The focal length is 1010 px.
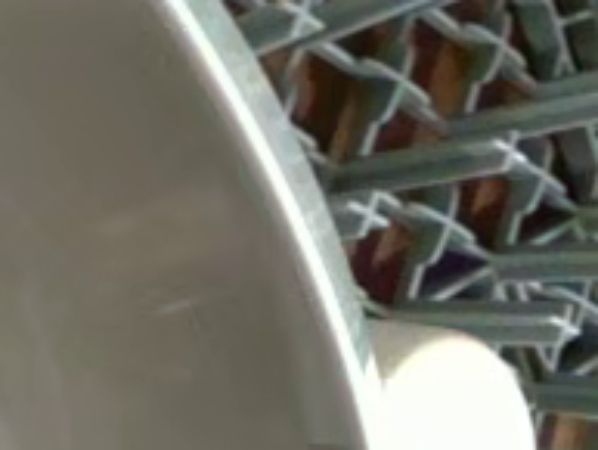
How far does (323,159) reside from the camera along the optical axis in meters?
0.349

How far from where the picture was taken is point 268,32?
0.268 metres

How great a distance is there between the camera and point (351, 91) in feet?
1.188

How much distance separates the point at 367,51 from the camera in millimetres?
365

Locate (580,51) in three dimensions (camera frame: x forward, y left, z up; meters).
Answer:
(0.431, -0.125, 0.077)

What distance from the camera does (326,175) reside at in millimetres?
350

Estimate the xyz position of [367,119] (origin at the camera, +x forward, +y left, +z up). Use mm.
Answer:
(360, -25, 38)

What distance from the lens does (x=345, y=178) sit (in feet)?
1.151

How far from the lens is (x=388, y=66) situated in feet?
1.177

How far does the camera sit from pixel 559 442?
0.416 meters

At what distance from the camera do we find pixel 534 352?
1.283 ft

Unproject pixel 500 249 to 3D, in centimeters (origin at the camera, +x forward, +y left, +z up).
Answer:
(38.9, -7.9, -0.9)
